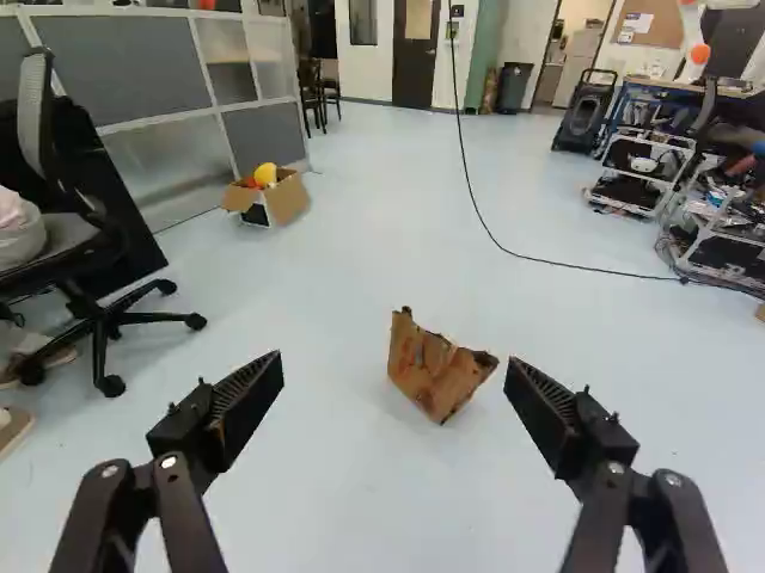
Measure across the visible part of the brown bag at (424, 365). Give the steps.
True size ~ 31.6 cm
Opposite edges: (390, 346), (472, 393)
Size in pixels = sqrt((472 - 390)**2 + (393 - 346)**2) = 95 px
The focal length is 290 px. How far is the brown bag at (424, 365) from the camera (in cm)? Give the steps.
Distance = focal length * true size / size in pixels = 290 * 31.6 / 95 = 96.5 cm
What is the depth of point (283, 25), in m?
2.084
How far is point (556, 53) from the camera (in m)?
6.062
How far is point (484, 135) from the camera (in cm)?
459.9
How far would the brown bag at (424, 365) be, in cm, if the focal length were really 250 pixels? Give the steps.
Distance = focal length * true size / size in pixels = 250 * 31.6 / 95 = 83.2 cm
